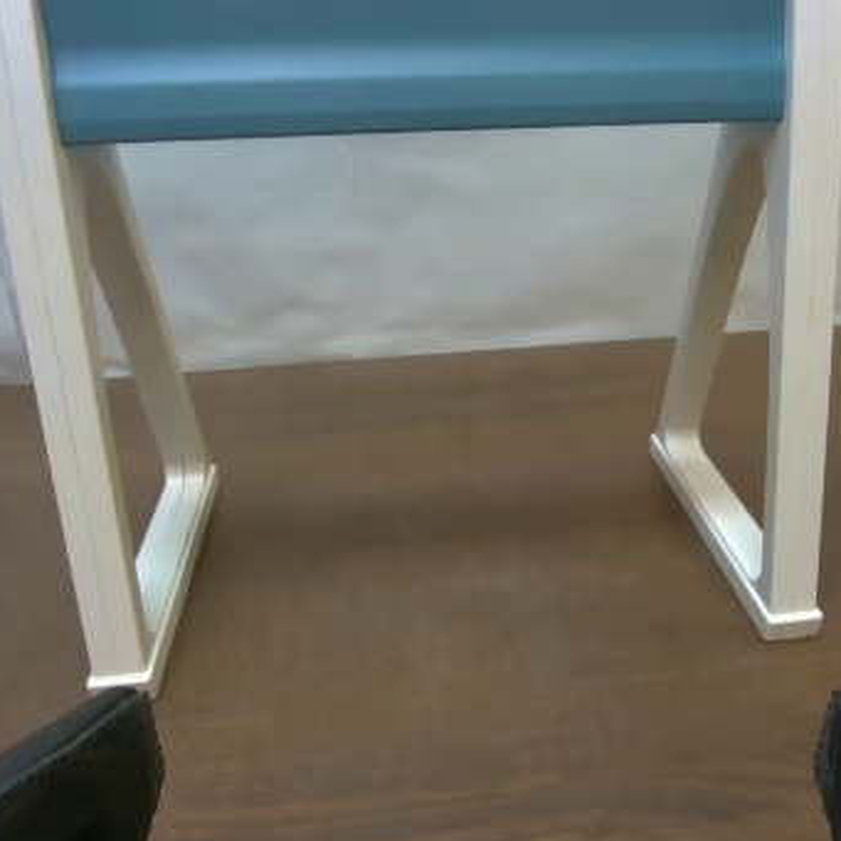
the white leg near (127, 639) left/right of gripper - Left.
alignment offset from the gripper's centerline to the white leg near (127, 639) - Left by 15cm / down by 15cm.
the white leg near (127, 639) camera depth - 32cm.
